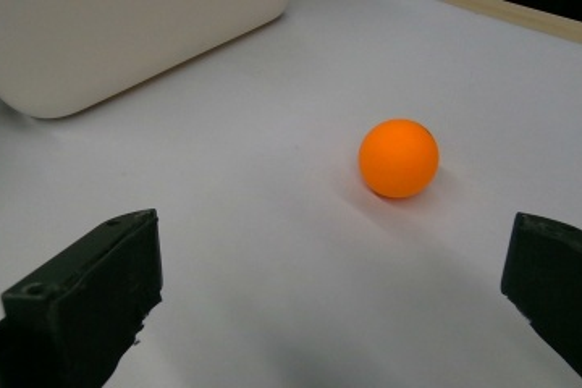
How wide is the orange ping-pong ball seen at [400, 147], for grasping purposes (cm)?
3.8 cm.
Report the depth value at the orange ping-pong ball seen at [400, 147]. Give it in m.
0.168 m.
